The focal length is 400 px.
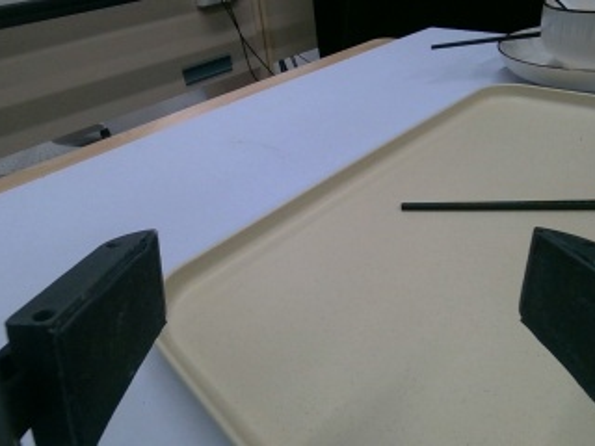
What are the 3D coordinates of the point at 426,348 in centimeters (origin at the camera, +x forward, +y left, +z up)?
(16.9, -5.4, -5.3)

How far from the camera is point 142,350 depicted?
8.3cm

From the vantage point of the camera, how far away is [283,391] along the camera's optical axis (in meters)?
0.161

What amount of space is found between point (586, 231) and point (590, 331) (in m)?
0.173

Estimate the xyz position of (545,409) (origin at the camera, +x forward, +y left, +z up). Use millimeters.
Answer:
(143, -89, -67)

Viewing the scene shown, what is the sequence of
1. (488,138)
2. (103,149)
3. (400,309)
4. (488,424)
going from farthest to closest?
(103,149)
(488,138)
(400,309)
(488,424)

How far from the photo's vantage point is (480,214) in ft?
0.782

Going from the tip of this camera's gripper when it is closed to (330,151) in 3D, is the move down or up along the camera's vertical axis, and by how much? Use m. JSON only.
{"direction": "up", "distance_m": 0.065}

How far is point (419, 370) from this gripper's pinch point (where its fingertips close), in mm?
82

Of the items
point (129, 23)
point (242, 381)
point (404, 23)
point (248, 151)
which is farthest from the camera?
point (129, 23)

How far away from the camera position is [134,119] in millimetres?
1345

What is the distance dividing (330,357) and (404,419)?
0.125 ft

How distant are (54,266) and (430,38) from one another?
1.888 ft

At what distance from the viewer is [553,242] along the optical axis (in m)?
0.085

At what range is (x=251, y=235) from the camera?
23.8cm

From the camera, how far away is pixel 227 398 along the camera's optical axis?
0.161 metres

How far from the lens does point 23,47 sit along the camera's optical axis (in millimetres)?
1072

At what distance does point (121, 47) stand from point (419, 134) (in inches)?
46.79

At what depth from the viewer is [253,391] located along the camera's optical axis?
0.532ft

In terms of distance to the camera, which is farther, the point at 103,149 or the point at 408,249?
the point at 103,149

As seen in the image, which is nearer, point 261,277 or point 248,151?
point 261,277

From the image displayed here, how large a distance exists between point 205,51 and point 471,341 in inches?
55.92

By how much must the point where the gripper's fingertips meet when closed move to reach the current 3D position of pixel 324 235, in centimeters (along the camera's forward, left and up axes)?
(12.6, -0.6, -0.1)

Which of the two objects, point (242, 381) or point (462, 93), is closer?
point (242, 381)

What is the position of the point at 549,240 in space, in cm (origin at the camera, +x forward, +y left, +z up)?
(8.6, -5.4, -0.4)

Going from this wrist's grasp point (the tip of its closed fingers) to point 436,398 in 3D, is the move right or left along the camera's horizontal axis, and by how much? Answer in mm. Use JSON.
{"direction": "right", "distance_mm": 42}

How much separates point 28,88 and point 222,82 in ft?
1.995
